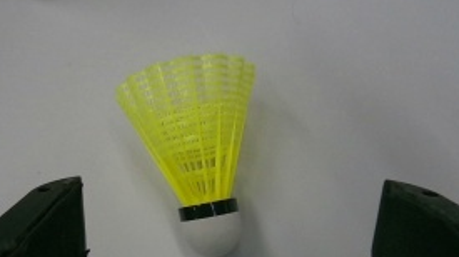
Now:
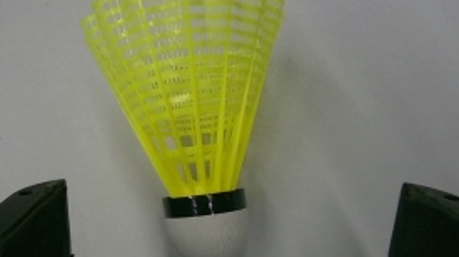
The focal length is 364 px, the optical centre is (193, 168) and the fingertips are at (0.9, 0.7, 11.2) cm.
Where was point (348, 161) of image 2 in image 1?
[310, 174]
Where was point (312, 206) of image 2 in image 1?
[287, 207]
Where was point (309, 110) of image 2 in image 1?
[279, 139]
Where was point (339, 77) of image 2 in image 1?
[300, 115]
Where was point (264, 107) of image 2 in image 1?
[246, 139]
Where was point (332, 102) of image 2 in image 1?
[296, 133]
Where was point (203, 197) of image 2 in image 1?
[207, 205]
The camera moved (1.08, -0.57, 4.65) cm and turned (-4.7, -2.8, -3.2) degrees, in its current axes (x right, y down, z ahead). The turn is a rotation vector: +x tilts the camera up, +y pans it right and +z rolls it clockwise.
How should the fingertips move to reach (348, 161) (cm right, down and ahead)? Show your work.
Same point in image 1: (310, 174)
Lens distortion: small
Without the rotation = (310, 174) rotated by (4.7, 2.8, 3.2) degrees = (330, 151)
Disparity in x = 330 - 348 = -18 px
Pixels from centre = 330 - 193 = 137 px
Depth = (focal length · move right - pixels from centre · move ahead) / disparity = (364 · 1.08 - 137 · 4.65) / (-18) = (393.12 - 637.05) / (-18) = -243.93 / (-18) = 13.6 cm
Right of the camera = (x - centre x) · depth / focal length = (348 - 193) · 13.6 / 364 = 5.8 cm
Down from the camera = (y - centre y) · depth / focal length = (161 - 168) · 13.6 / 364 = -0.3 cm
Offset = (right, down, depth) - fingertips = (5.8, -0.3, 13.6) - (0.9, 0.7, 11.2) = (4.9, -1.0, 2.4) cm
Would the fingertips close on that exact spot? no
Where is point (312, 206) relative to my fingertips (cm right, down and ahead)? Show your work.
Same point in image 1: (287, 207)
Lens distortion: small
Without the rotation = (287, 207) rotated by (4.7, 2.8, 3.2) degrees = (304, 183)
Disparity in y = 183 - 206 = -23 px
Pixels from centre = 183 - 168 = 15 px
Depth = (focal length · move down - pixels from centre · move ahead) / disparity = (364 · (-0.57) - 15 · 4.65) / (-23) = (-207.48 - 69.75) / (-23) = -277.23 / (-23) = 12.1 cm
Right of the camera = (x - centre x) · depth / focal length = (312 - 193) · 12.1 / 364 = 4.0 cm
Down from the camera = (y - centre y) · depth / focal length = (206 - 168) · 12.1 / 364 = 1.3 cm
Offset = (right, down, depth) - fingertips = (4.0, 1.3, 12.1) - (0.9, 0.7, 11.2) = (3.1, 0.6, 0.9) cm
Would the fingertips close on that exact spot? maybe
